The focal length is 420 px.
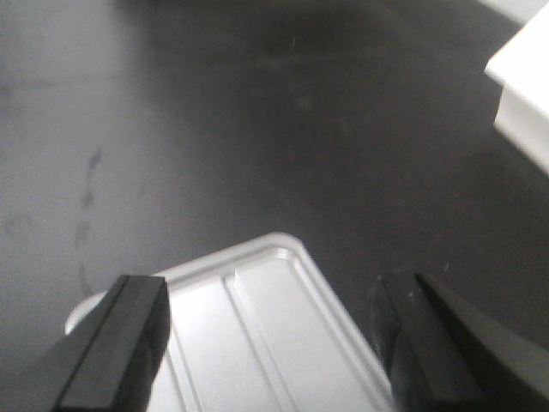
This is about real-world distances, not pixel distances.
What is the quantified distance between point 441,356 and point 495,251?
0.914 ft

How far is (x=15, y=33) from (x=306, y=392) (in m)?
0.585

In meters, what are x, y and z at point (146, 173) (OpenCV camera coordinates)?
(-0.113, -0.017, 0.376)

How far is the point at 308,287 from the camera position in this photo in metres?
0.293

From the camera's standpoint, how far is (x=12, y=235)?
322mm

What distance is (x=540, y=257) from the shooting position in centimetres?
32.1

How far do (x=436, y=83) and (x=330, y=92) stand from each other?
124mm

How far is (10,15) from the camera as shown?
610 mm

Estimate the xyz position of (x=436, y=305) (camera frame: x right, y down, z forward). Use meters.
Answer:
(0.035, 0.025, 0.093)

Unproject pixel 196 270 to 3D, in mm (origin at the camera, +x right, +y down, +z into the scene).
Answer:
(-54, 55, 297)

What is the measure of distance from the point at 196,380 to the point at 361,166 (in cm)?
23.3

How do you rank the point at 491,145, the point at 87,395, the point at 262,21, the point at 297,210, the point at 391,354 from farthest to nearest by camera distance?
the point at 262,21 → the point at 491,145 → the point at 297,210 → the point at 391,354 → the point at 87,395

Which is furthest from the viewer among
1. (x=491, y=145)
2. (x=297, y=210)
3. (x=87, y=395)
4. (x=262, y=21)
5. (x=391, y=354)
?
(x=262, y=21)

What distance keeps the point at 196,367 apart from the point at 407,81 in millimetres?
392

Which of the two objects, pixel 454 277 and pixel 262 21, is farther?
pixel 262 21

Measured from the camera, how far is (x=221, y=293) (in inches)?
11.36

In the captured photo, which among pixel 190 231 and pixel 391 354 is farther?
pixel 190 231

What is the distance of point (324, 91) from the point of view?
18.64 inches

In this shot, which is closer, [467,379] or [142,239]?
[467,379]

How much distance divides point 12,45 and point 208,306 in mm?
466

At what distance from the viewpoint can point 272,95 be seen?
464 millimetres

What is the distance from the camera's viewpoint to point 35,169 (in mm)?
368

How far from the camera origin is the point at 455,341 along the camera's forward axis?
83 millimetres
